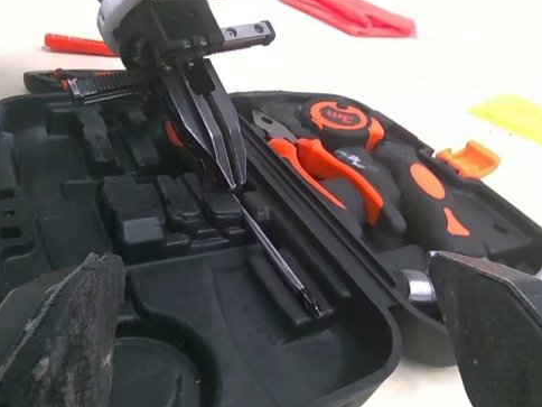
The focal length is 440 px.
closer one (the spot at x=272, y=250, the spot at x=122, y=113) - The spot at x=272, y=250.
3D distance between the spot at x=77, y=232 and the spot at x=310, y=126 - 193 mm.
sensor-to-spot at x=310, y=126 distance - 339 mm.
